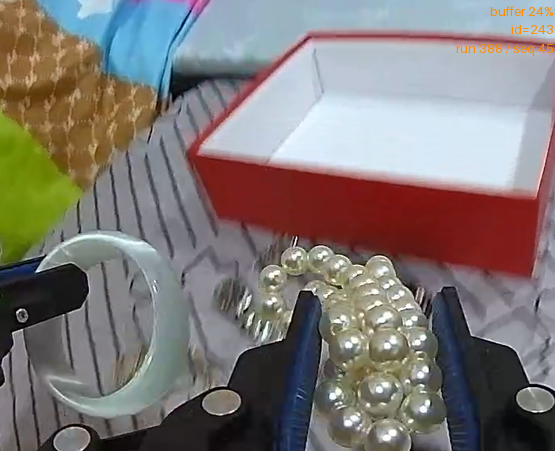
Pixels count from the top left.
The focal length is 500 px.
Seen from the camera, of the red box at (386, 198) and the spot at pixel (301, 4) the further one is the spot at pixel (301, 4).
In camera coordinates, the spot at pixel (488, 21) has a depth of 42 centimetres.
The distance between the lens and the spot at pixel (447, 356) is 9 centimetres.
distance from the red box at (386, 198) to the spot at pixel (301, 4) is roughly 39 centimetres
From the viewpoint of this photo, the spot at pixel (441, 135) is 37 centimetres away.
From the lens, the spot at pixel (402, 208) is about 27 centimetres away.
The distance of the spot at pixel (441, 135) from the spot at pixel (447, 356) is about 31 centimetres.
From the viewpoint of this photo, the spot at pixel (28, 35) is 50 centimetres away.
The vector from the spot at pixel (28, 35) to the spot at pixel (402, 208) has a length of 48 centimetres.
